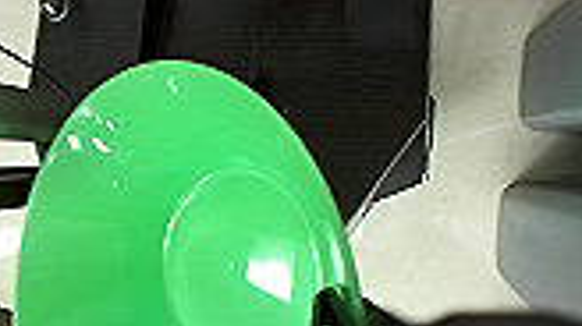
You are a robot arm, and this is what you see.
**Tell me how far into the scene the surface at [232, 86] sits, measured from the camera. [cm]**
Approx. 13.6 centimeters.

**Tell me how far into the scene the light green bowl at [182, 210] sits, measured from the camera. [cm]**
Approx. 19.2 centimeters.

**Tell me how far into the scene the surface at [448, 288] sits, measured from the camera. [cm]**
Approx. 65.6 centimeters.

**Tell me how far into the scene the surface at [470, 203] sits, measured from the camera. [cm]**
Approx. 64.2 centimeters.

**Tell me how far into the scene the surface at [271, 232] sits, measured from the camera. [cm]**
Approx. 16.5 centimeters.

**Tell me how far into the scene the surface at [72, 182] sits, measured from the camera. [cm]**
Approx. 17.1 centimeters.

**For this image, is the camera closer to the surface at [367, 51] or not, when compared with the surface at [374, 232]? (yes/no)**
Yes.

